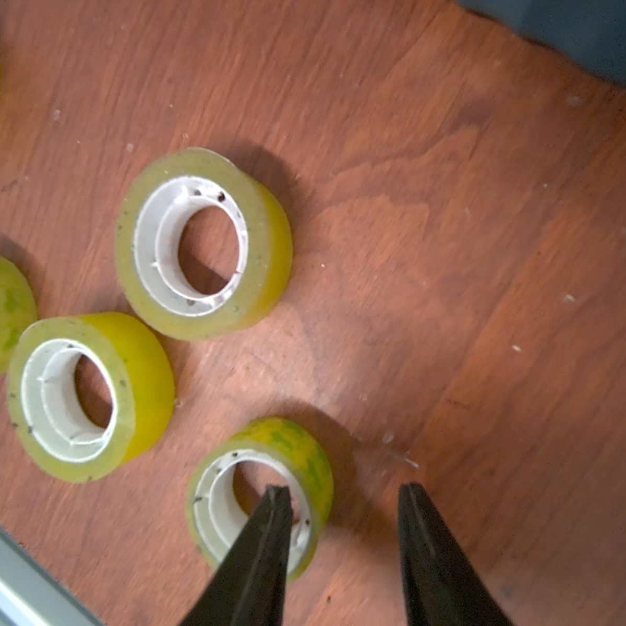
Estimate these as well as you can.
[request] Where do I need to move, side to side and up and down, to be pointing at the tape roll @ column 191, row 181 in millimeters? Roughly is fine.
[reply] left by 45 mm, then up by 74 mm
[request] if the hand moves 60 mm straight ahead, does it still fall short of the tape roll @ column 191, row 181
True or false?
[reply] false
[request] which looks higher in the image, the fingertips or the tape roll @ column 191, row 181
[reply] the tape roll @ column 191, row 181
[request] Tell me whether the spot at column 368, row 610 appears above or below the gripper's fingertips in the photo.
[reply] below
